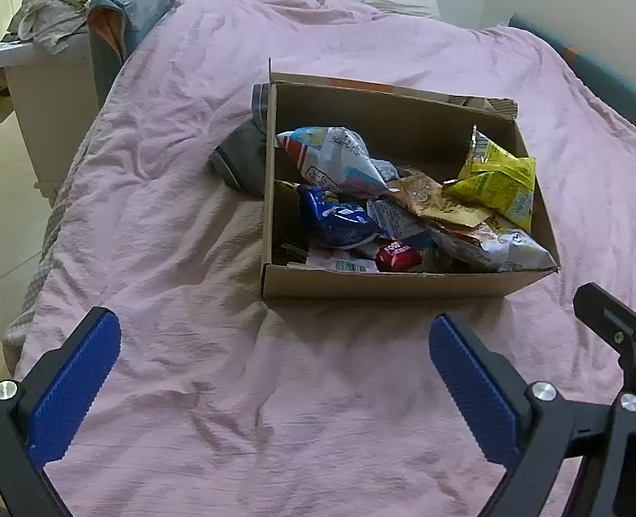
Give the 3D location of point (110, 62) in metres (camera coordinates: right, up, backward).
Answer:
(-0.311, 0.292, -0.428)

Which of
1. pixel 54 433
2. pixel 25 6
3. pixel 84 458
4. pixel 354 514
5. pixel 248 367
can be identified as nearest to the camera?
pixel 54 433

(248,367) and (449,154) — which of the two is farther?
(449,154)

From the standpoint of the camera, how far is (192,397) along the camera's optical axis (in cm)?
24.8

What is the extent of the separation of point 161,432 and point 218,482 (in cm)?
5.6

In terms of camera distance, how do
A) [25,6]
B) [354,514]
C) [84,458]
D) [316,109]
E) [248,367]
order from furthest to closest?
[25,6] → [316,109] → [248,367] → [354,514] → [84,458]

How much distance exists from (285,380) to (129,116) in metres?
0.37

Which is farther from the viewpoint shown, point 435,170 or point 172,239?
point 435,170

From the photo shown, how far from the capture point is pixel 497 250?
0.854 ft

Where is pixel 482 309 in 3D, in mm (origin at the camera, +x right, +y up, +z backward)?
(174, -57, -356)

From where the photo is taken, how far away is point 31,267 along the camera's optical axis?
80.2 centimetres

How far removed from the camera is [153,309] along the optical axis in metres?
0.28

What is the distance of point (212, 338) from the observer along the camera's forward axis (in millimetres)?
280

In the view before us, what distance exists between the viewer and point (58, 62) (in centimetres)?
55.1

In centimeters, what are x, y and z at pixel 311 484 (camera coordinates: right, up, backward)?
(0.0, -16.1, -22.3)

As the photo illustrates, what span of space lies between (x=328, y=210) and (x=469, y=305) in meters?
0.19

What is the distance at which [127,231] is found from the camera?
0.34 m

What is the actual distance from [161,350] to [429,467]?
9.08 inches

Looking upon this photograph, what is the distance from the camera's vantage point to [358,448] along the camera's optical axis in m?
0.25

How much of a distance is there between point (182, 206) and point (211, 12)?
0.47m

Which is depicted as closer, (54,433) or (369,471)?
(54,433)

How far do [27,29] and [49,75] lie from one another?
0.14 meters

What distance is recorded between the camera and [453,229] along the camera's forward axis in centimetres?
30.1
